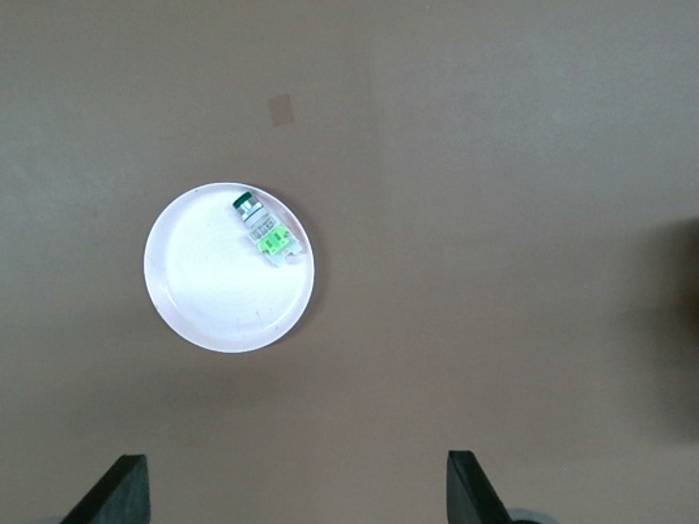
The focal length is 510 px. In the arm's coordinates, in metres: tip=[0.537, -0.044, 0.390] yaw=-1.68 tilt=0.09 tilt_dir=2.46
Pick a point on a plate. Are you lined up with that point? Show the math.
Plate: pixel (217, 292)
Going straight down, the gripper lands at: (341, 270)
Offset right in the picture ≈ -0.137 m
Offset up in the picture ≈ -0.022 m
Picture right, in the arm's axes = (cos(yaw), sin(yaw)) = (cos(-1.68), sin(-1.68)) = (-0.109, -0.994)
Picture up, in the arm's axes = (-sin(yaw), cos(yaw)) = (0.994, -0.109)
Move = offset right × picture right + offset up × picture up = -0.137 × (-0.109, -0.994) + (-0.022) × (0.994, -0.109) = (-0.007, 0.139) m
Goal = tip + move = (0.537, -0.044) + (-0.007, 0.139) = (0.530, 0.095) m
Length of the move = √((-0.007)² + 0.139²) = 0.139 m
Lined up (within 0.02 m)? 0.139 ≥ 0.02, so no
